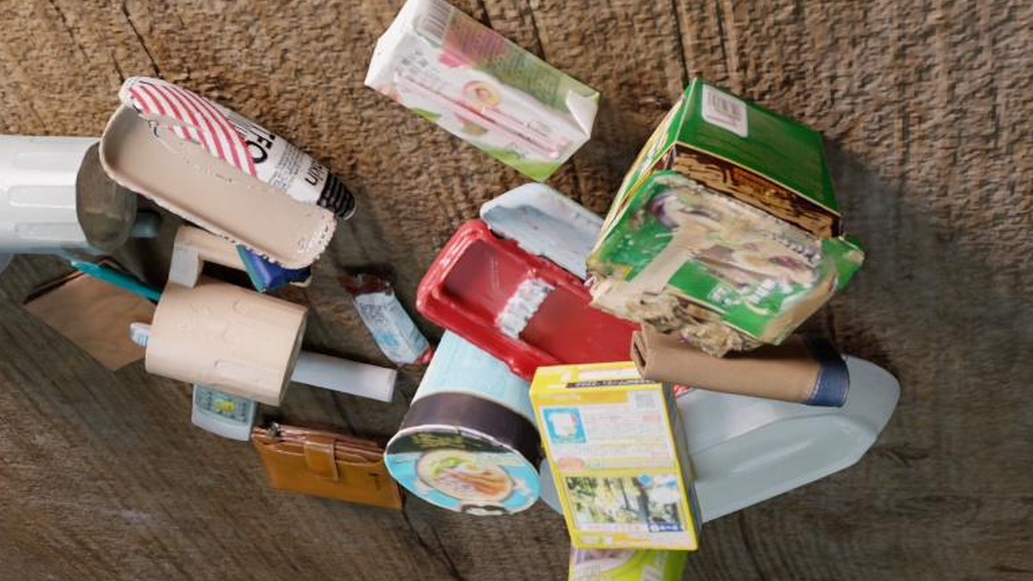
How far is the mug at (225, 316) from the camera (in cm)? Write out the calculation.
Edge pixels: (225, 239), (185, 382)
Real size across the line of sight: about 11.1 cm
Apparent size = sqrt((225 - 185)^2 + (382 - 239)^2) = 148 px
Focal length: about 1240 px
Depth = focal length * real size / apparent size = 1240 * 11.1 / 148 = 93.0 cm
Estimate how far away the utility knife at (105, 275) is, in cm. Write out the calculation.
Edge pixels: (62, 255), (161, 295)
Real size across the line of sight: about 7.8 cm
Apparent size = sqrt((161 - 62)^2 + (295 - 255)^2) = 107 px
Depth = focal length * real size / apparent size = 1240 * 7.8 / 107 = 90.4 cm
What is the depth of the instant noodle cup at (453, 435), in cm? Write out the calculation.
Edge pixels: (498, 360), (426, 501)
Real size across the line of sight: about 11.4 cm
Apparent size = sqrt((498 - 426)^2 + (501 - 360)^2) = 158 px
Depth = focal length * real size / apparent size = 1240 * 11.4 / 158 = 89.5 cm
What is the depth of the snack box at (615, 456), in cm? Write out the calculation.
Edge pixels: (592, 363), (641, 548)
Real size across the line of sight: about 12.6 cm
Apparent size = sqrt((641 - 592)^2 + (548 - 363)^2) = 191 px
Depth = focal length * real size / apparent size = 1240 * 12.6 / 191 = 81.8 cm
